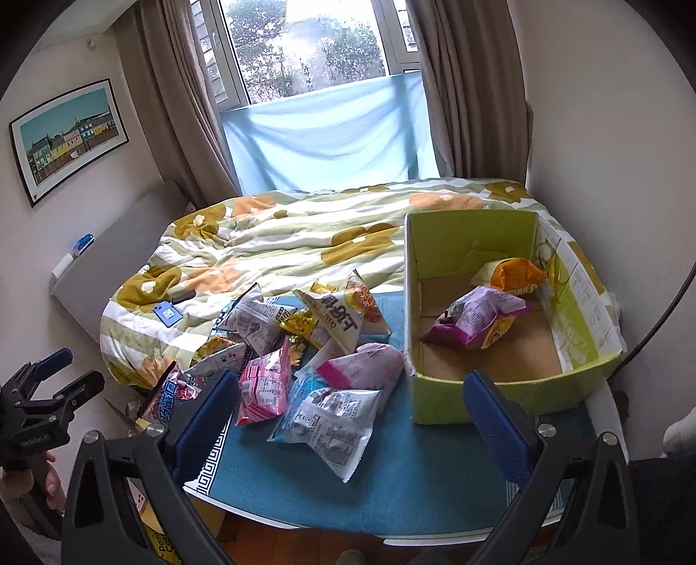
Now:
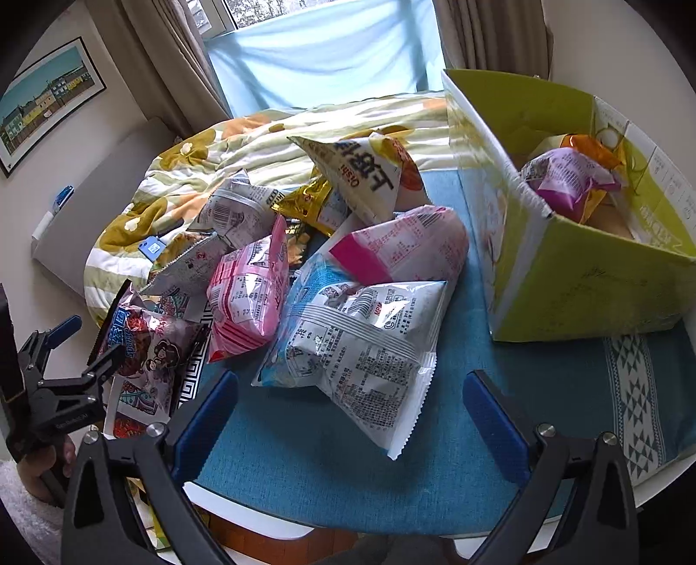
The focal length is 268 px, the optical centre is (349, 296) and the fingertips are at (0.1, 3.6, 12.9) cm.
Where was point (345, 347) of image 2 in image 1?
[321, 424]
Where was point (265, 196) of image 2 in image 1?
[275, 313]
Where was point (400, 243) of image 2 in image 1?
[357, 367]
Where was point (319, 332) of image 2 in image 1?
[308, 416]
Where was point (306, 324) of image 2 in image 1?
[301, 411]
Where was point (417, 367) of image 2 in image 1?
[360, 436]
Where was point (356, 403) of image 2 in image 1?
[325, 451]
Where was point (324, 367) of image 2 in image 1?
[310, 433]
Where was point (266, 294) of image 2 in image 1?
[278, 390]
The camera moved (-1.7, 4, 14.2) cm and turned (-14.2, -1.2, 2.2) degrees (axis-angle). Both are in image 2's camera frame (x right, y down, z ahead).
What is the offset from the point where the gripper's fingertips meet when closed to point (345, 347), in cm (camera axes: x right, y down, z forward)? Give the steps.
Match in image 1: (321, 424)
Lens distortion: too large to triangulate
Depth by eye: about 13.4 cm
Right of the camera = (x - centre x) * depth / focal length = (345 - 349) * 13.4 / 268 = -0.2 cm
Down from the camera = (y - centre y) * depth / focal length = (347 - 296) * 13.4 / 268 = 2.5 cm
From the fingertips = (right, down, depth) - fingertips = (-0.2, 2.5, 13.4) - (0.1, 3.6, 12.9) = (-0.3, -1.1, 0.5) cm
Between the fingers? maybe
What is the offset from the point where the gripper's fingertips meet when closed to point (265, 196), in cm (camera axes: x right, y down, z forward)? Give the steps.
Match in image 1: (275, 313)
Lens distortion: too large to triangulate
Depth by eye: about 27.8 cm
Right of the camera: about -9.5 cm
Down from the camera: about -11.3 cm
From the fingertips = (right, down, depth) - fingertips = (-9.5, -11.3, 27.8) - (0.1, 3.6, 12.9) = (-9.6, -14.9, 14.9) cm
Between the fingers? no
